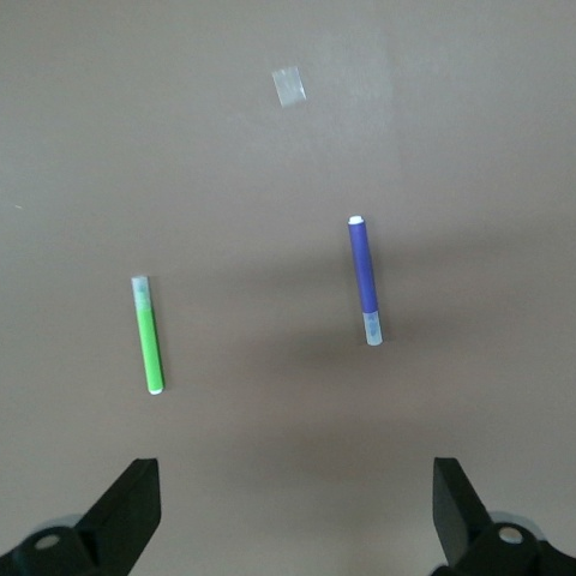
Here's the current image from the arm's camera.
The displacement from the fingertips to the purple-blue pen located at 363,276 in the end-effector frame is 46 mm right, 52 mm up and 304 mm forward.
Lining my fingers up with the green pen located at 148,335 takes a sideways move of 181 mm left.
The fingertips would draw level with the green pen located at 148,335 after a forward move of 332 mm.
